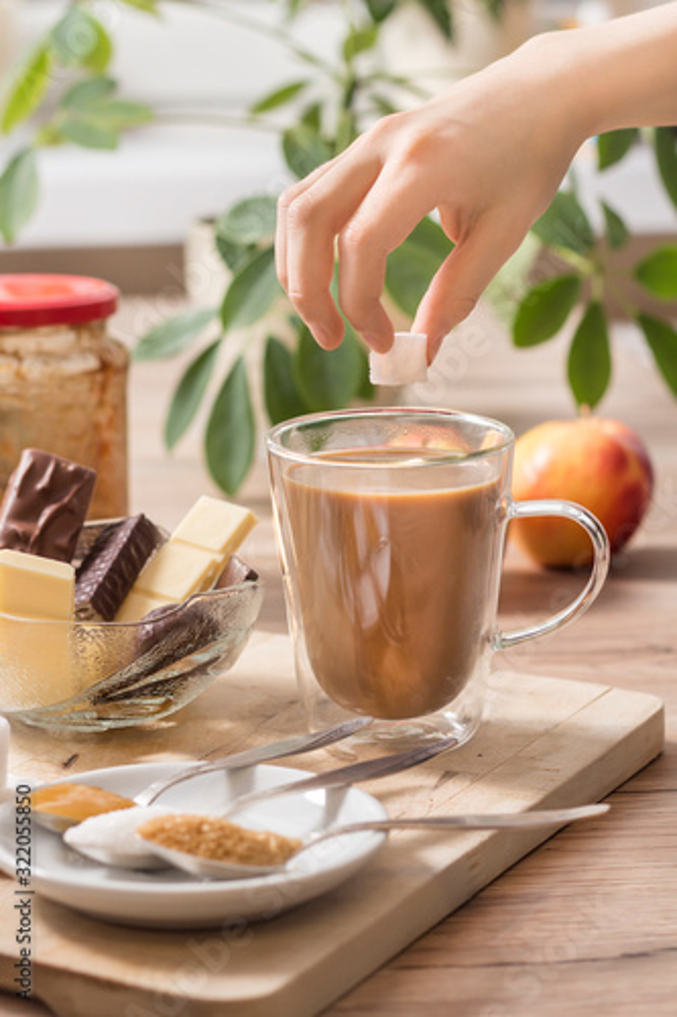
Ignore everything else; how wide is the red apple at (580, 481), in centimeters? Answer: 6.8
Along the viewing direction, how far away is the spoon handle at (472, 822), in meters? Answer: 0.729
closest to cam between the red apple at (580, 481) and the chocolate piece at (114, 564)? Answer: chocolate piece
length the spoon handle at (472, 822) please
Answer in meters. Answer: 0.092
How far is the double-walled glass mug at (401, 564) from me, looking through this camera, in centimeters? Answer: 80.0
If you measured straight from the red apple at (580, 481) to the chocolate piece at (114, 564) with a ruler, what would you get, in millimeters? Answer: 298
